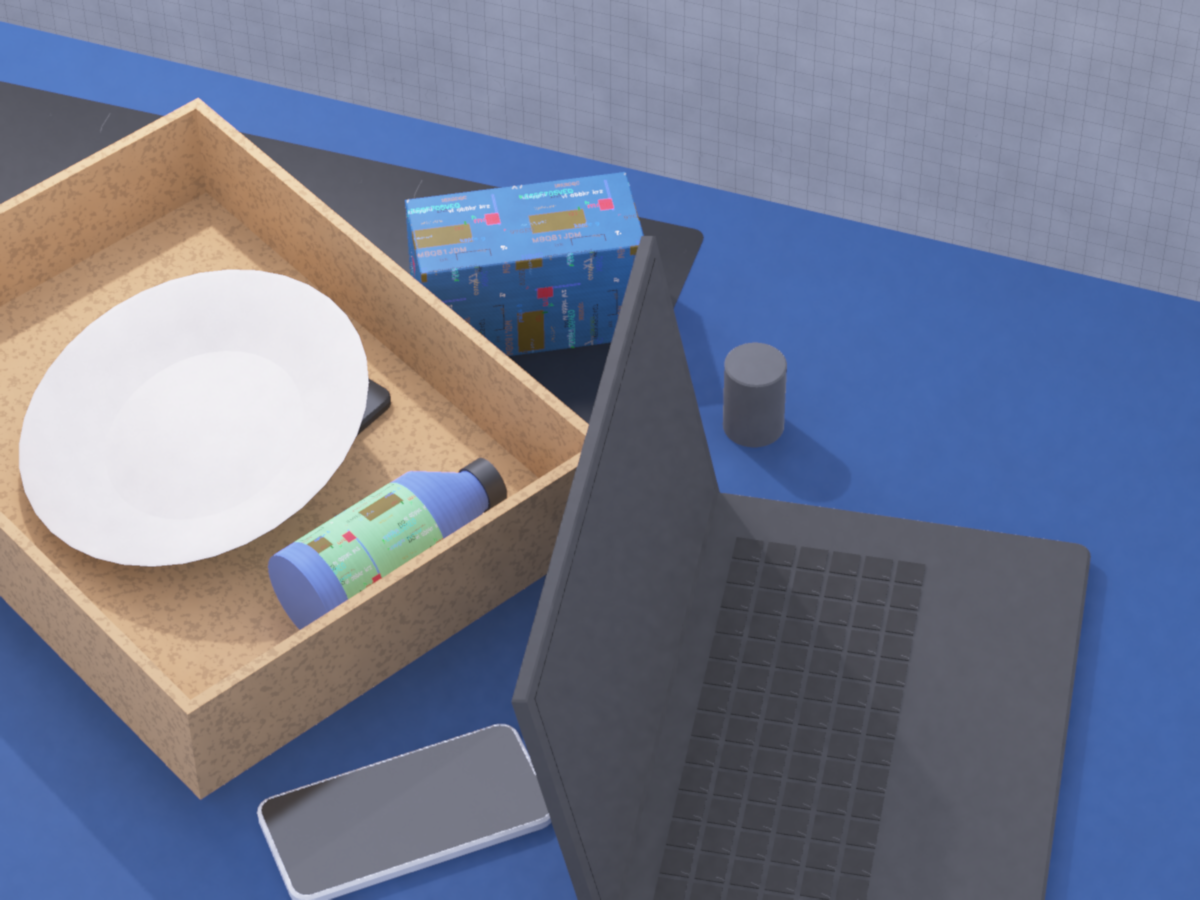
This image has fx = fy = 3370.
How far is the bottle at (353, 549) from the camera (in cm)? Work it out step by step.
Physical size ≈ 14.6 cm
Opposite edges: (278, 598), (490, 463)
Size in pixels = √((490 - 278)² + (598 - 463)²) = 251 px
Distance = focal length · physical size / size in pixels = 3370 · 14.6 / 251 = 196.0 cm
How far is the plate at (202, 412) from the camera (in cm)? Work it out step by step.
Physical size ≈ 21.6 cm
Opposite edges: (32, 506), (354, 330)
Size in pixels = √((354 - 32)² + (506 - 330)²) = 367 px
Distance = focal length · physical size / size in pixels = 3370 · 21.6 / 367 = 198.3 cm
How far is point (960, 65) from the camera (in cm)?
241.6
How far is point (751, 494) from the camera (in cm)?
200.8
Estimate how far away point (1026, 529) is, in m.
1.987
